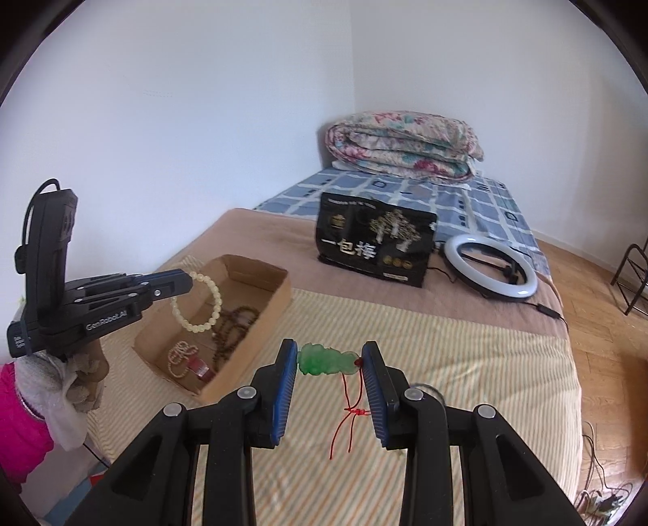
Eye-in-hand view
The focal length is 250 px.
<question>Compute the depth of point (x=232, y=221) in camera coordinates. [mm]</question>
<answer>704 millimetres</answer>
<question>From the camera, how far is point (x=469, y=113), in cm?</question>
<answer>104.0 centimetres</answer>
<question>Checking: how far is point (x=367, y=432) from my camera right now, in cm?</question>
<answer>26.4 centimetres</answer>
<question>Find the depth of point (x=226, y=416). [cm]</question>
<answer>6.1 centimetres</answer>
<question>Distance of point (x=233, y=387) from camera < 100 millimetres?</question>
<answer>no</answer>
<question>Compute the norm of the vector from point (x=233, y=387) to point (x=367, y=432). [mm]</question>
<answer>194 millimetres</answer>
